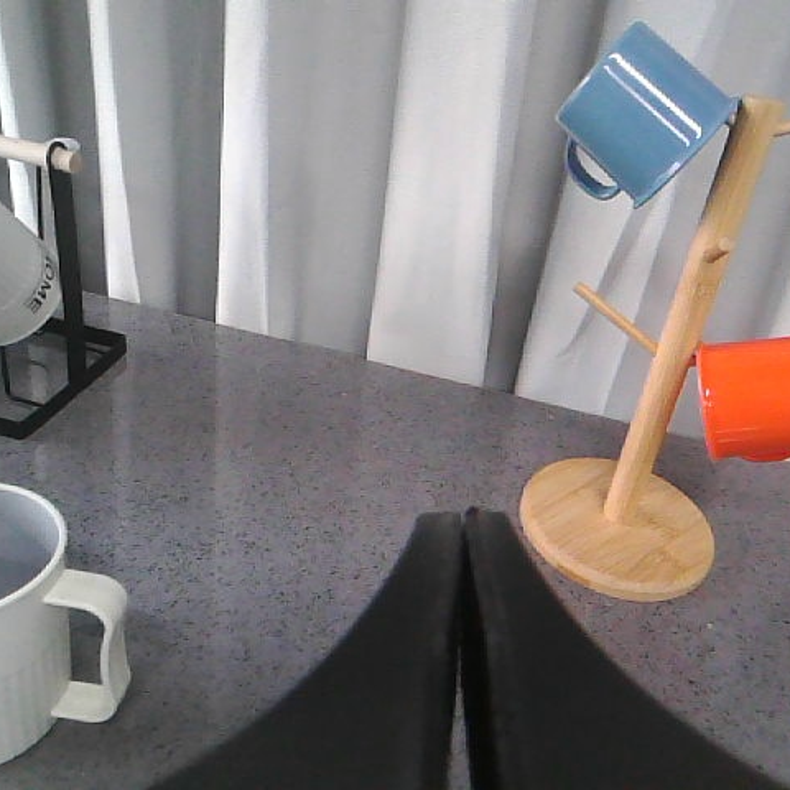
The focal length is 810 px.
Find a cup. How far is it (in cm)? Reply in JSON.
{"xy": [642, 114], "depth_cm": 40.2}
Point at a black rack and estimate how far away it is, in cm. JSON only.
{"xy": [91, 349], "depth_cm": 62.6}
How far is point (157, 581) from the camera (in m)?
0.454
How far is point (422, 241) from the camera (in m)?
0.649
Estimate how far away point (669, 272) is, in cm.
60.9
